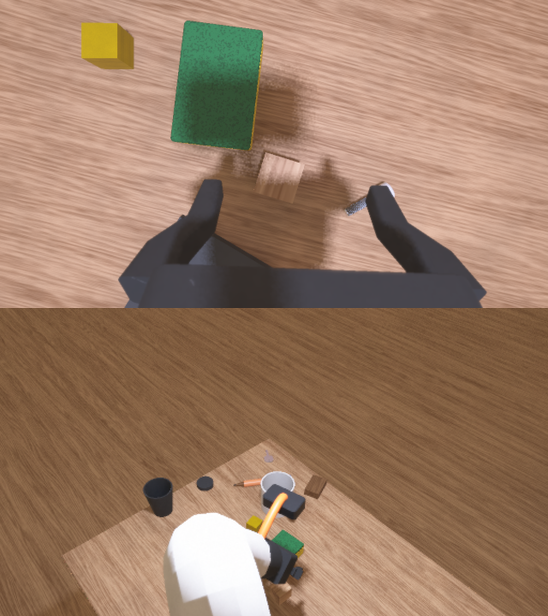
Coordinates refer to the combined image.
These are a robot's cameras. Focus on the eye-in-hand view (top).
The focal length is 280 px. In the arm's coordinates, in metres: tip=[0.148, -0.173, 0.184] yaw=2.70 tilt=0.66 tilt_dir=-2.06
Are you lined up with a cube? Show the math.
Cube: at (279, 178)
Where the gripper would land if lowered vertically: (281, 176)
Offset right in the image ≈ -0.003 m
Offset up in the image ≈ -0.001 m
Image right, in the arm's axes = (cos(yaw), sin(yaw)) = (cos(2.70), sin(2.70)) = (-0.904, 0.427)
Image up, in the arm's axes = (-sin(yaw), cos(yaw)) = (-0.427, -0.904)
Move = offset right * image right + offset up * image up = -0.003 * (-0.904, 0.427) + (-0.001) * (-0.427, -0.904) = (0.003, 0.000) m
Goal = tip + move = (0.148, -0.173) + (0.003, 0.000) = (0.151, -0.173) m
Length of the move = sqrt(0.003^2 + 0.000^2) = 0.003 m
Lined up (within 0.02 m)? 0.003 < 0.02, so yes
